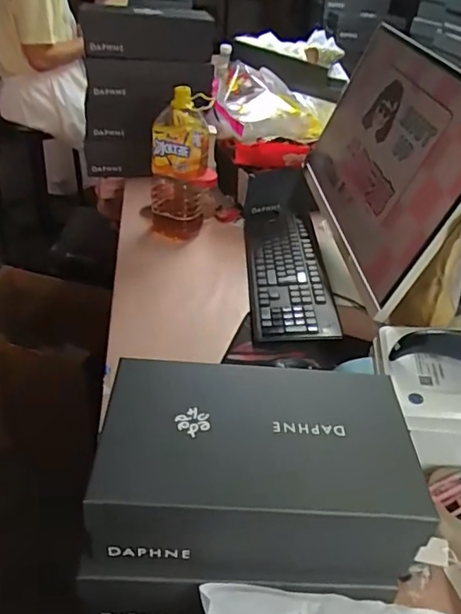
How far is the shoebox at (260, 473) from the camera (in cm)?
54.0
